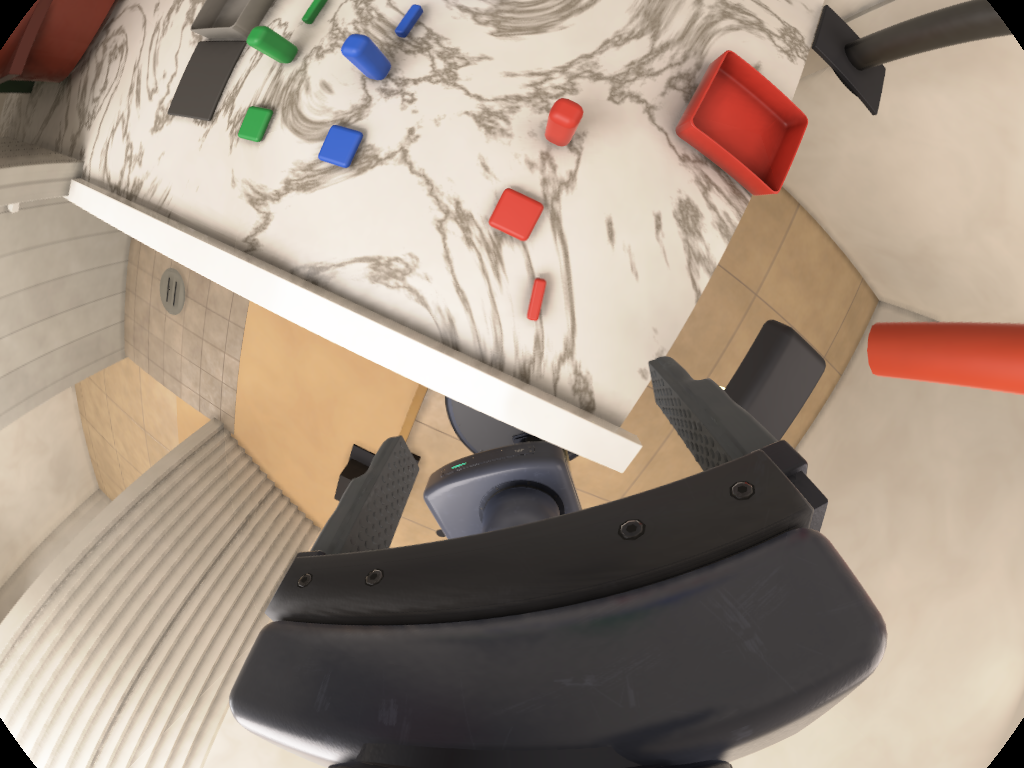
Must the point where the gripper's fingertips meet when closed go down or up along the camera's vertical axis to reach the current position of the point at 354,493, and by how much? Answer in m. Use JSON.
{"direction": "down", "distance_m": 0.025}

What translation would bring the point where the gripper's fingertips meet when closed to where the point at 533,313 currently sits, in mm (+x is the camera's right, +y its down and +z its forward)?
(19, -96, 263)

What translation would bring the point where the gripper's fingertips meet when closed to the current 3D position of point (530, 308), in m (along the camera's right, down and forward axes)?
(0.015, -0.102, 0.261)

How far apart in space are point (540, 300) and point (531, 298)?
0.035 feet

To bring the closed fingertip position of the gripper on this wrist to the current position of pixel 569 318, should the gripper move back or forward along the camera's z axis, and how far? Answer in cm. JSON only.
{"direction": "forward", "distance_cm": 28.1}

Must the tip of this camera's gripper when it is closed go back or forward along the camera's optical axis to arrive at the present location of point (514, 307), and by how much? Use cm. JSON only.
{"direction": "forward", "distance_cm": 27.8}

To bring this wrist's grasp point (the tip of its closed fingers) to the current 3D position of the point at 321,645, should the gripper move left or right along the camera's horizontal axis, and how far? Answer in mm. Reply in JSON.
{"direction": "left", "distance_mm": 40}

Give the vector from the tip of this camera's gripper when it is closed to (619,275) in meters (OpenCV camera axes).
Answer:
(0.122, -0.145, 0.259)

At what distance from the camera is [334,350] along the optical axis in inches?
56.77

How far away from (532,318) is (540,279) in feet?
0.15

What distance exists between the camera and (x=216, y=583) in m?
1.11

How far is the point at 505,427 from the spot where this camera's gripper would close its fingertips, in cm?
114.8

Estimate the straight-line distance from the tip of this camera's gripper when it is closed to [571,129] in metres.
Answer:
0.29

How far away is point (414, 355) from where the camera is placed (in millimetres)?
428

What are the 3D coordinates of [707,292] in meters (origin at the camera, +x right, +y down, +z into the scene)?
(0.800, -0.375, 1.331)

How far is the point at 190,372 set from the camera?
4.931 ft

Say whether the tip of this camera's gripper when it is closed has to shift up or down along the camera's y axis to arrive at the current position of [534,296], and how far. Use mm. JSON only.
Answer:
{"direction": "up", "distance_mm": 115}

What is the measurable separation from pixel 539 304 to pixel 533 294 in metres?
0.01

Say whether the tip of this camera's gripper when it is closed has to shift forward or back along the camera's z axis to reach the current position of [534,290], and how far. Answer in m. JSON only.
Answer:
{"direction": "forward", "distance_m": 0.253}

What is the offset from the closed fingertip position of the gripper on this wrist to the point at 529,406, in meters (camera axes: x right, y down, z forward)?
(0.015, 0.012, 0.294)
